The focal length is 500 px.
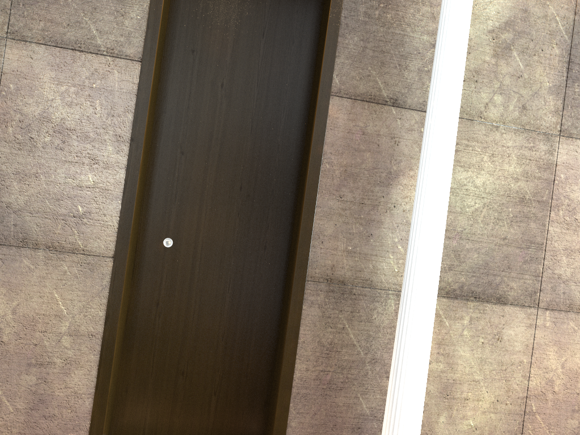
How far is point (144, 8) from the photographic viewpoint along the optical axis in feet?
8.36

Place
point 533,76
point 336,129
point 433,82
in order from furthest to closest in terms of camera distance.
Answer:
point 533,76 > point 336,129 > point 433,82

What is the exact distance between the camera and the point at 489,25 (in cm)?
283

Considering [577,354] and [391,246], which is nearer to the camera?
[391,246]

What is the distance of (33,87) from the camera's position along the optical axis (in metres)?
2.47

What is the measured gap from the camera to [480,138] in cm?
283

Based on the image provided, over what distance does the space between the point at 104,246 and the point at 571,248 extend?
2598 mm

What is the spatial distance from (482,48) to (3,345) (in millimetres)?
2970

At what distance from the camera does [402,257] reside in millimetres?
2765

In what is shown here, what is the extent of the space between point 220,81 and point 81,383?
5.77ft

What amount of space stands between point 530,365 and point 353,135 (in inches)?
65.6

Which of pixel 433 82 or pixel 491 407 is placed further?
pixel 491 407

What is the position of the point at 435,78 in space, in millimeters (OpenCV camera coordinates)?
(731, -699, 2526)

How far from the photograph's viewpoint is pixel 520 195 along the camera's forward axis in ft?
9.42

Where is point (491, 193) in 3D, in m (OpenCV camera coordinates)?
(1.14, -0.14, 2.84)

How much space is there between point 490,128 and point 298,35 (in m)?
1.22

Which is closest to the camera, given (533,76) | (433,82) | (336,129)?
(433,82)

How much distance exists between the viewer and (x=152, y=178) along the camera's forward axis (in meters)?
2.79

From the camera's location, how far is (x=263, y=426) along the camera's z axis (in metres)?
2.89

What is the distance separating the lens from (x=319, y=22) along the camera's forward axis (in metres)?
2.93

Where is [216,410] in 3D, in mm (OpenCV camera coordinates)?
(-416, 1097, 2850)

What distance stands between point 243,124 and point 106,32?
0.84m
